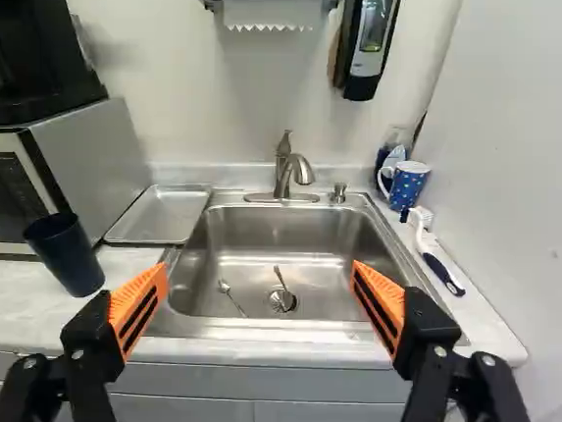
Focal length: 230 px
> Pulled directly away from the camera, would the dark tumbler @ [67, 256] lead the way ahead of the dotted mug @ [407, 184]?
no
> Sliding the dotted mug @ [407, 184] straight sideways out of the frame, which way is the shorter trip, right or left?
right
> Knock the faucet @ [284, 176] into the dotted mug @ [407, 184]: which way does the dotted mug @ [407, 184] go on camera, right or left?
right
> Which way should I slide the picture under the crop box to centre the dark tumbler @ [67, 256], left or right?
right
